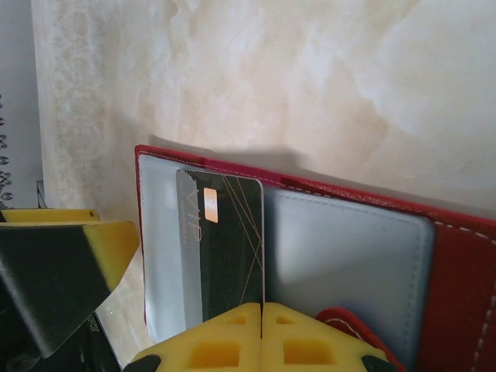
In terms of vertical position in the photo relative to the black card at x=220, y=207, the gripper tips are further down.
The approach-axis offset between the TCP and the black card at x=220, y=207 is 0.026 meters.
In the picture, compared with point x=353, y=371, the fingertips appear higher.
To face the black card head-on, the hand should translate 0.014 meters to the left and 0.024 meters up.
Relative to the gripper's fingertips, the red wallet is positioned 0.040 meters to the right, 0.027 meters up and 0.023 meters back.
